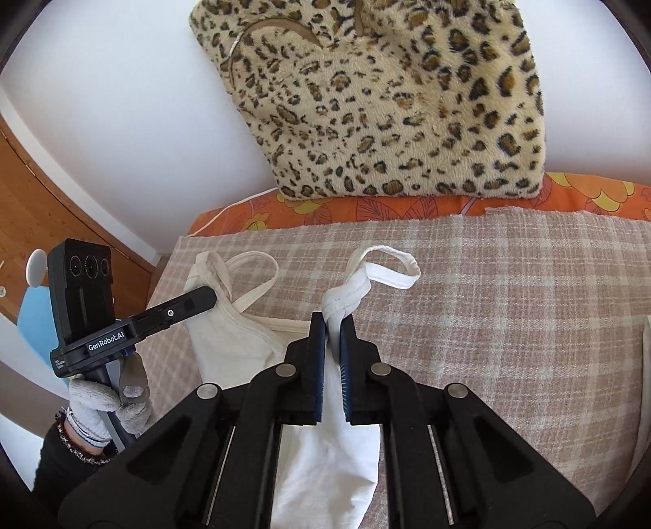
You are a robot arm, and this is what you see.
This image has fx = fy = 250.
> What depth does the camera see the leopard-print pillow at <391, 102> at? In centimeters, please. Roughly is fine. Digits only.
21
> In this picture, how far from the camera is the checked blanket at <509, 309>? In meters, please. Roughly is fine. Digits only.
0.16
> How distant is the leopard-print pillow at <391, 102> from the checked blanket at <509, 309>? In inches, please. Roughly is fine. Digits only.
9
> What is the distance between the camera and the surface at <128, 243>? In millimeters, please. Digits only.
1262
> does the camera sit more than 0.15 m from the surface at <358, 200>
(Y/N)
Y
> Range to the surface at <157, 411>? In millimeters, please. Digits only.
283
